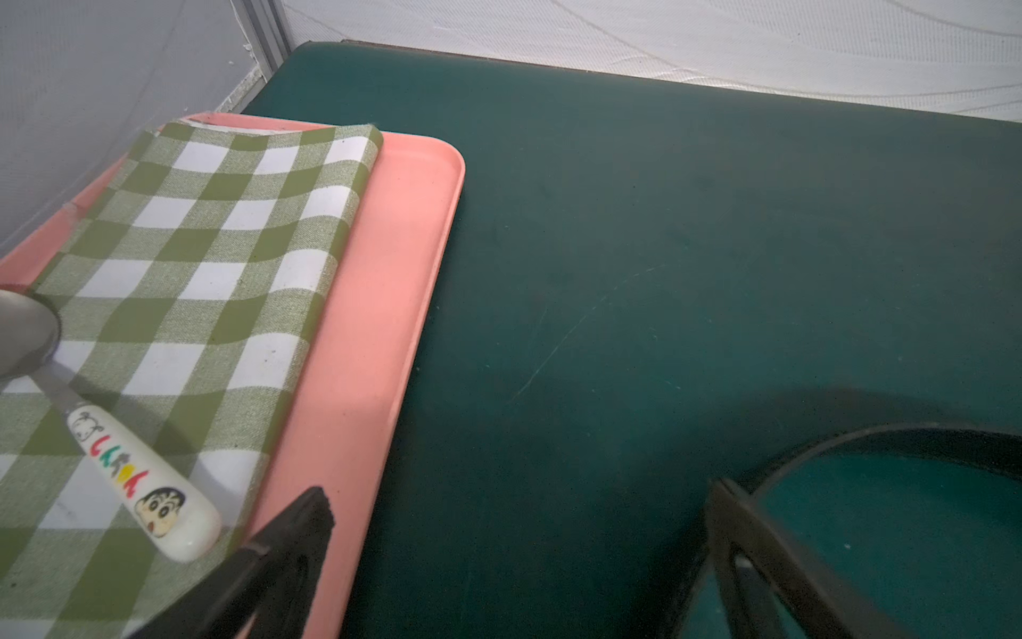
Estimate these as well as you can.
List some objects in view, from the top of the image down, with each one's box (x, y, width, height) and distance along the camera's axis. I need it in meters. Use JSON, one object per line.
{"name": "pink tray", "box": [0, 113, 465, 526], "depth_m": 0.149}
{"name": "green checkered cloth", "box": [0, 121, 382, 518], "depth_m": 0.179}
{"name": "spoon with white handle", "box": [0, 290, 221, 272], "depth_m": 0.116}

